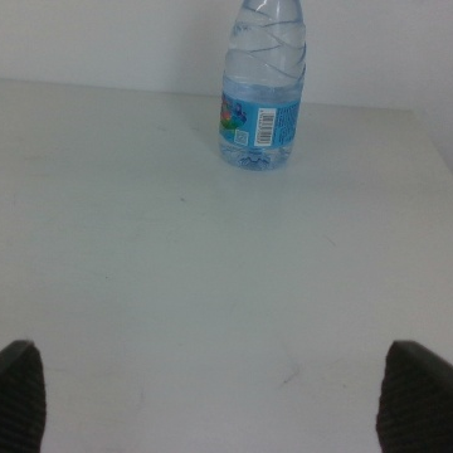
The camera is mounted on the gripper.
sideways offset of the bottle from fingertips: Right 2 inches
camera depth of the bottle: 17 inches
